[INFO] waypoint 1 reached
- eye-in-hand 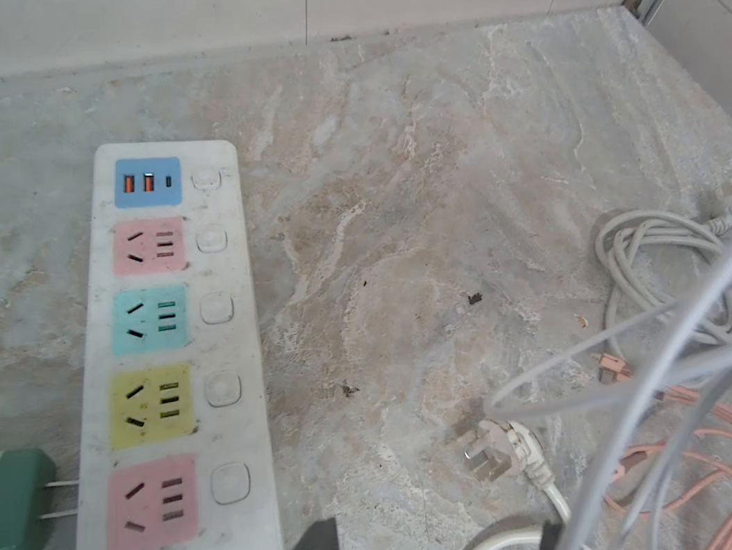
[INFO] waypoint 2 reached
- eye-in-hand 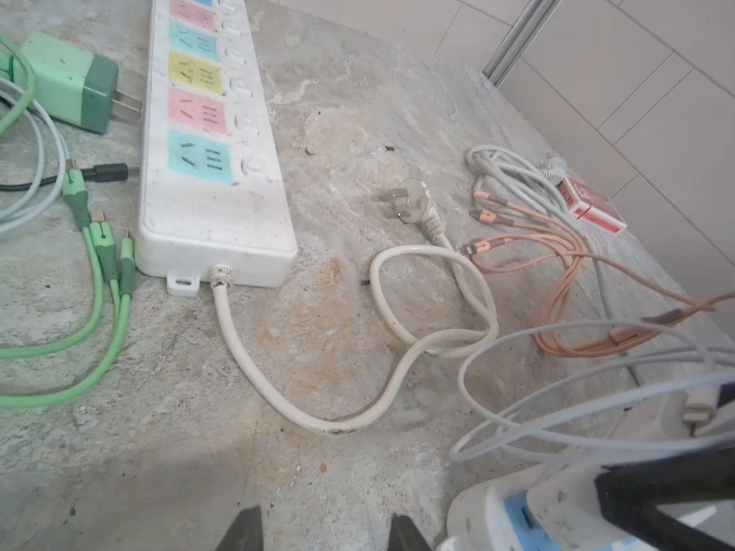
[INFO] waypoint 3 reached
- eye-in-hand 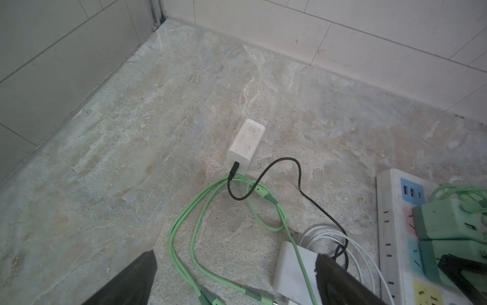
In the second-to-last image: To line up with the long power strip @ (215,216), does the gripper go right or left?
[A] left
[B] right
A
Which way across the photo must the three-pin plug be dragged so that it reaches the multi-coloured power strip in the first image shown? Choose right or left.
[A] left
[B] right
A
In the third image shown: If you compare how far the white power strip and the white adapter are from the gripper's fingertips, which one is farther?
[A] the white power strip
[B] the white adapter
A
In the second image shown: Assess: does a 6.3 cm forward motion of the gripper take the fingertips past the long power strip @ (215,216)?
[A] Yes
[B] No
B
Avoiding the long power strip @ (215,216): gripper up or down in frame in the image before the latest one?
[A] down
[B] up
A
